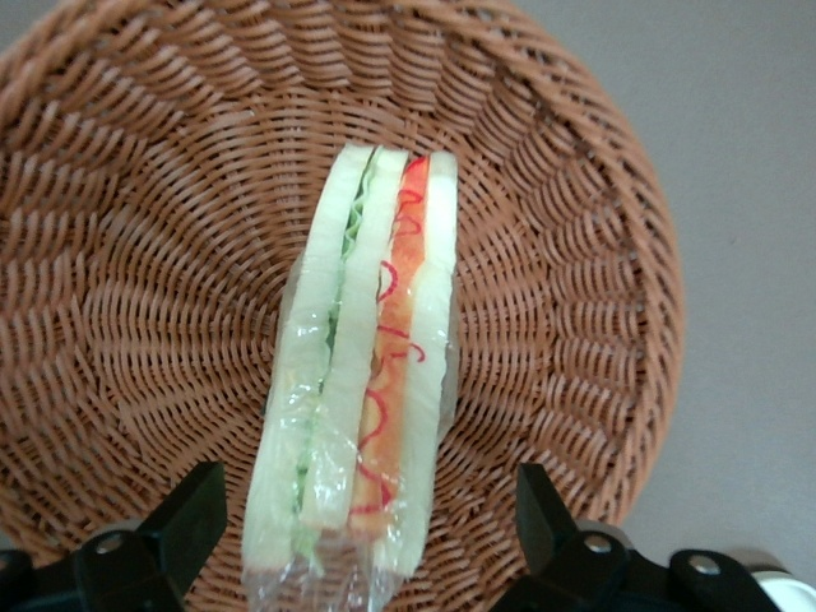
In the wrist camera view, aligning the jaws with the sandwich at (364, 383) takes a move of 0.2 cm to the left and 3.5 cm up.
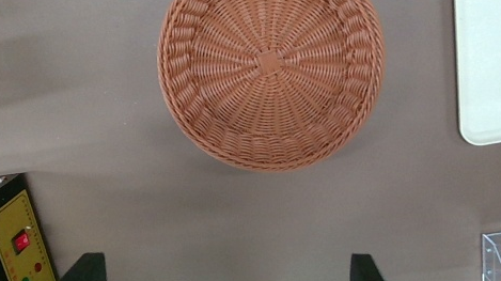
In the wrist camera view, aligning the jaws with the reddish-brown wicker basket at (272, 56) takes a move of 2.9 cm to the right and 8.1 cm up.
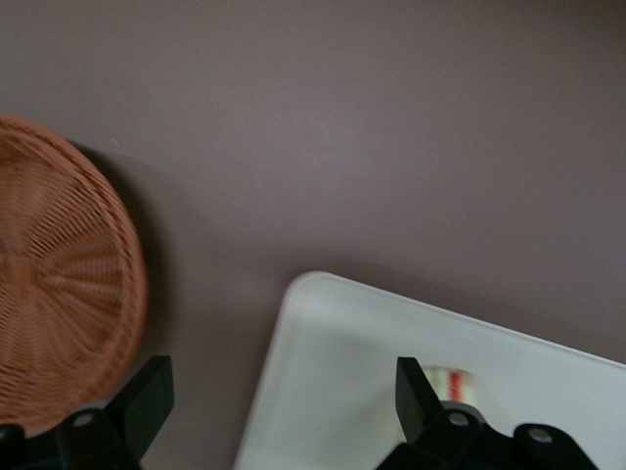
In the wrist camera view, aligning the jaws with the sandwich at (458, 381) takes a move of 15.0 cm to the right and 11.5 cm down.
